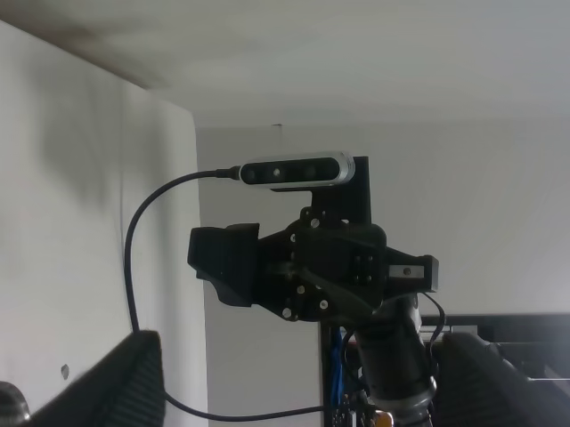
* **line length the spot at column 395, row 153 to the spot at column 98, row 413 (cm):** 80.4
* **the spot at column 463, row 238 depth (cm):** 85.9
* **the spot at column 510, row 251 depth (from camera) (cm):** 85.8
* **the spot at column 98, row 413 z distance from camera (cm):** 8.4
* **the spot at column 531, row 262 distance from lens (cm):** 85.7
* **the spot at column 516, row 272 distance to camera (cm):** 85.9
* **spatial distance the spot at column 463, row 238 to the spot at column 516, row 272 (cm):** 9.8
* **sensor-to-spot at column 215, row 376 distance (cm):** 84.5
